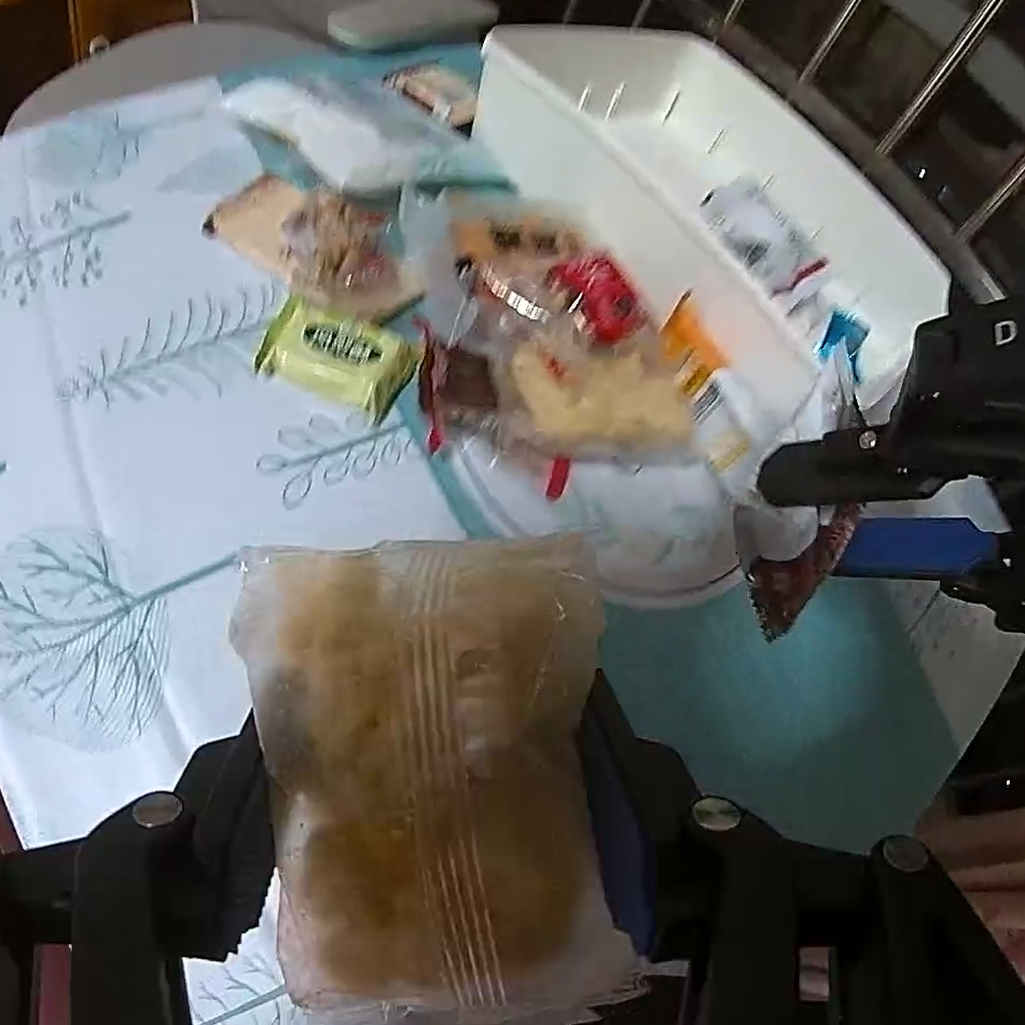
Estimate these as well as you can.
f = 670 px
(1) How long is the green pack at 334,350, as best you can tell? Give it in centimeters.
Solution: 7
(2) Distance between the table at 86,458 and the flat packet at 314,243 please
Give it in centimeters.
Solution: 15
